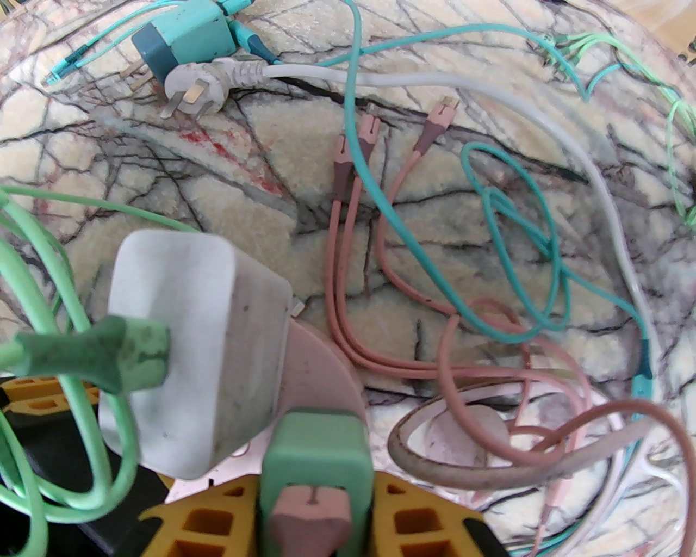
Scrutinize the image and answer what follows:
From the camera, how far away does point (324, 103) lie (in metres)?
0.164

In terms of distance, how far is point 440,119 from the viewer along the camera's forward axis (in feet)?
0.495

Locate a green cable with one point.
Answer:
(87, 349)

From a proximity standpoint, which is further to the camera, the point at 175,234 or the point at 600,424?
the point at 600,424

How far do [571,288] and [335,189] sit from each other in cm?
12.6

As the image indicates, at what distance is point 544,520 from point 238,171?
24.7cm

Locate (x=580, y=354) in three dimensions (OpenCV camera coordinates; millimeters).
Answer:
(133, 36, 141)

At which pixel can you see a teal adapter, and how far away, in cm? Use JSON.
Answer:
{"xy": [184, 38], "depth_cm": 13.8}

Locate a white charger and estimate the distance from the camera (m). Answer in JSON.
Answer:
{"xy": [200, 349], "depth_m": 0.070}

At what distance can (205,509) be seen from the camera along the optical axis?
0.212 ft

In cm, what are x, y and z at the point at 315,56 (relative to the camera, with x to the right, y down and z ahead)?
(0.1, -12.0, 16.7)

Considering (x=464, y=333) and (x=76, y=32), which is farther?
(x=76, y=32)

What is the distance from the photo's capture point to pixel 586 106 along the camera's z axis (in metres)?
0.152

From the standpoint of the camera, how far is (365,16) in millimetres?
168

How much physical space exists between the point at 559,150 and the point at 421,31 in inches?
4.02

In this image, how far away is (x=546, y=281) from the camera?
14.7cm

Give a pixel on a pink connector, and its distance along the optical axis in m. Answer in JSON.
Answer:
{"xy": [309, 516], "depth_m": 0.057}

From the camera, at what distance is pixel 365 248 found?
155 mm

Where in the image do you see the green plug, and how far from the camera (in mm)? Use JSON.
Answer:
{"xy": [316, 446], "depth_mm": 71}

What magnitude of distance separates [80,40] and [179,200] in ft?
0.649

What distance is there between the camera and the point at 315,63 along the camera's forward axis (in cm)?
16.7

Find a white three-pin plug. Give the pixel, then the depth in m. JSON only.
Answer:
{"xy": [196, 91], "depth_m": 0.143}

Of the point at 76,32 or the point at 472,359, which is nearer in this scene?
the point at 472,359
